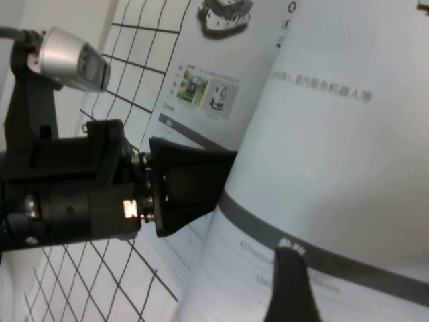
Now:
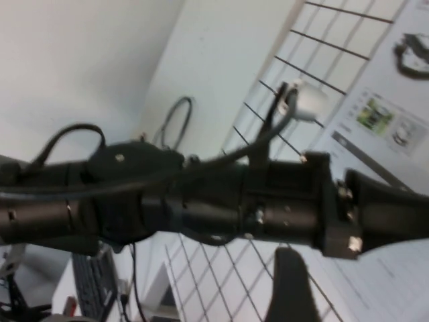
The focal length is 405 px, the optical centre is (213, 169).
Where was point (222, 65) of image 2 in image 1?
hidden
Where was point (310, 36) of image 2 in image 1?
[128, 25]
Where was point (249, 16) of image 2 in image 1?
[75, 21]
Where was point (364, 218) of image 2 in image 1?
[166, 186]
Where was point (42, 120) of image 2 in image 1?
out of view
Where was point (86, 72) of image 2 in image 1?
out of view
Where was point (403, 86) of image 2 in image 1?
[211, 49]
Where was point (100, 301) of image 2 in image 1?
out of view
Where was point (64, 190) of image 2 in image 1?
moved
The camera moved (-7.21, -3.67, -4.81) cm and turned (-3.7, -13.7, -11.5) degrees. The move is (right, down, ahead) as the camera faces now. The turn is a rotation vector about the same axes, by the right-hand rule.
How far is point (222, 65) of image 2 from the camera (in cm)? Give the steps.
Match in image 1: hidden, so can't triangulate
Depth ≈ 77.2 cm
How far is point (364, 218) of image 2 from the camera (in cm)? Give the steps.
Match in image 1: (166, 186)
Lens distortion: small
With the camera's turn undone = (166, 186) rotated by (3.7, 13.7, 11.5) degrees = (263, 160)
Shift in x = 263 − 364 = -101 px
Pixels from centre = 263 − 213 = 50 px
Depth = (focal length × move right − pixels from centre × move ahead) ÷ shift = (405 × (-7.21) − 50 × (-4.81)) ÷ (-101) = (-2920.05 − (-240.5)) ÷ (-101) = -2679.55 ÷ (-101) = 26.5 cm
